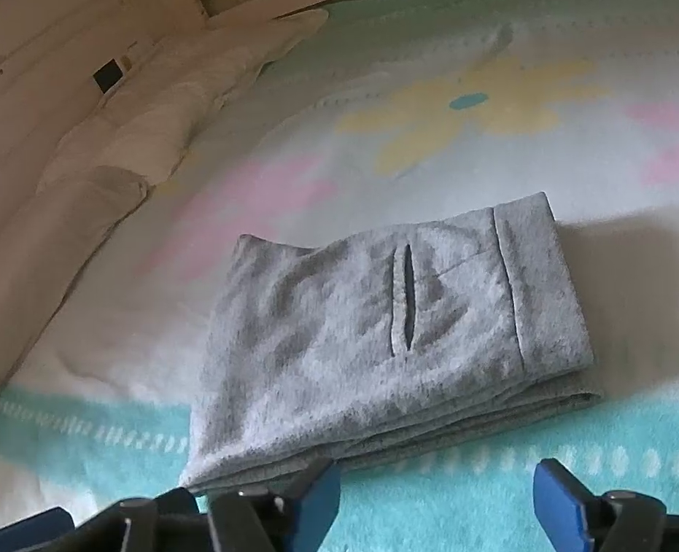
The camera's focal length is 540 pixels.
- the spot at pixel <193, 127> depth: 41.1 in
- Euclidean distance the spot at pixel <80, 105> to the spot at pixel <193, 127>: 17.6 in
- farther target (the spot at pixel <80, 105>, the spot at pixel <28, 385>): The spot at pixel <80, 105>
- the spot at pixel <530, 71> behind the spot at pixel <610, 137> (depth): 7.5 in
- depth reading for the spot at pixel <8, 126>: 42.4 in
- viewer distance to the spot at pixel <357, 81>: 36.4 in
